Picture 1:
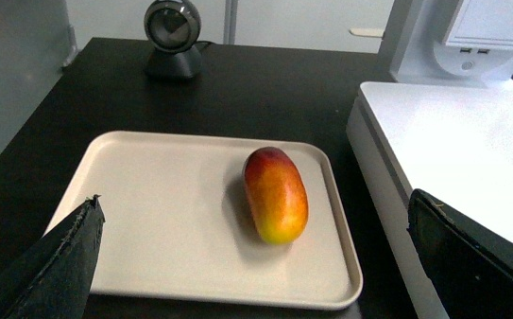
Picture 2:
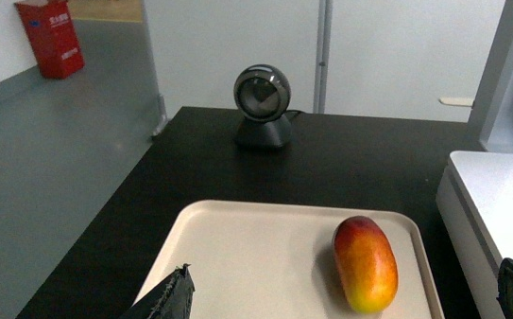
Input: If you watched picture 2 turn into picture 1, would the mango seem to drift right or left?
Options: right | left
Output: left
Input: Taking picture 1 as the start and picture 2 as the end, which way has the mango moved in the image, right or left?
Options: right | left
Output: right
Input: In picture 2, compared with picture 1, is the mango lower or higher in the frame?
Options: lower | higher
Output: lower
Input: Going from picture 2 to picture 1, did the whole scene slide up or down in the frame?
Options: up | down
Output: up
